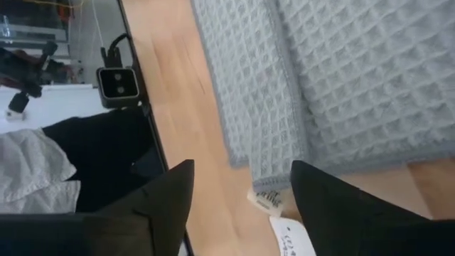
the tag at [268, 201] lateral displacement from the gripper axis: right 1.8 cm
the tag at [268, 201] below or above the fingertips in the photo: below
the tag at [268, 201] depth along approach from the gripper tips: 3.2 cm
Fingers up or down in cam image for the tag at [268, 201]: down
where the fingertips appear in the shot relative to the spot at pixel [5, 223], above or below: above
